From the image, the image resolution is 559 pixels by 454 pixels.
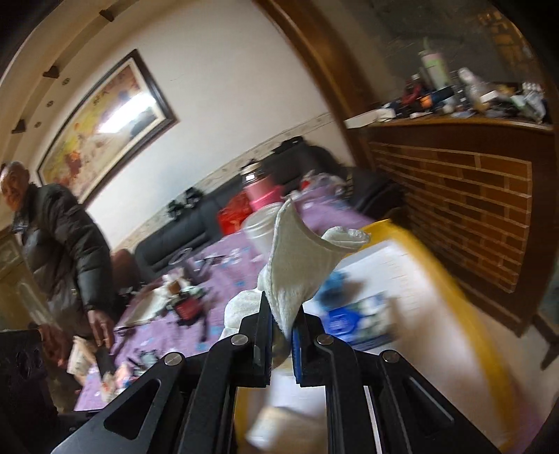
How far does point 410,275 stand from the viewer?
0.228m

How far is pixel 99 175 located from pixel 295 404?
2297 mm

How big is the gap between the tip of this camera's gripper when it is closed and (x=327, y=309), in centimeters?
14.7

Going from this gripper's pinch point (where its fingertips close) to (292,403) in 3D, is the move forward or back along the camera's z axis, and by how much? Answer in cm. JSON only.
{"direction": "forward", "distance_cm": 5.1}

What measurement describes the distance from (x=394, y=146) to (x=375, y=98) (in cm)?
51.8

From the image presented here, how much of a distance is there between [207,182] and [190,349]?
1570 millimetres

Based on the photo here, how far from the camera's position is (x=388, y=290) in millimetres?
234

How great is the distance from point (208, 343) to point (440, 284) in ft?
1.153

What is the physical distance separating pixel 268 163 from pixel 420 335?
1543mm

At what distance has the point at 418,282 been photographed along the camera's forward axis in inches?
8.36

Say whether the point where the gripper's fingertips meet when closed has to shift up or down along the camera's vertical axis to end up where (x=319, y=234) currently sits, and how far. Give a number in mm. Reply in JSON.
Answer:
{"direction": "up", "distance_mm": 50}

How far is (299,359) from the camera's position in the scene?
70 millimetres

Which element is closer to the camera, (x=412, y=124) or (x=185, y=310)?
(x=185, y=310)

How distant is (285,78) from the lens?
1.414 metres

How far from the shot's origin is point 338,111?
129.8 cm

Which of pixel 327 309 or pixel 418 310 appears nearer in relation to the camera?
pixel 418 310

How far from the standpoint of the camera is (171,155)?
1555mm

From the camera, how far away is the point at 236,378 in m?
0.066

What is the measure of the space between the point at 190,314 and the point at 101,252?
1.440ft

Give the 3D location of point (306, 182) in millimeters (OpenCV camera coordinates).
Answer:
(191, -360, 1272)

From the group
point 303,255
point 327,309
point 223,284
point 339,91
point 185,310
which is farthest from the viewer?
point 339,91

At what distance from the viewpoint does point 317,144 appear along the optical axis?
1.636 metres

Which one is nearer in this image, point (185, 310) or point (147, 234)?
point (185, 310)

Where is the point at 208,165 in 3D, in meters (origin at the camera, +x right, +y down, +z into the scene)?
(-0.555, -0.629, 1.632)

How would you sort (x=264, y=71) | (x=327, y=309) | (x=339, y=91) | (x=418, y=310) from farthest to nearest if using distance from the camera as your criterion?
(x=264, y=71) > (x=339, y=91) > (x=327, y=309) > (x=418, y=310)

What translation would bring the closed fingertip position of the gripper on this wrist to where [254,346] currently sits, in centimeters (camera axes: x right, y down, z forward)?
(-1.0, 0.5, -5.2)

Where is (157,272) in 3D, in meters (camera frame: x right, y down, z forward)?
(-0.997, 0.261, 1.603)
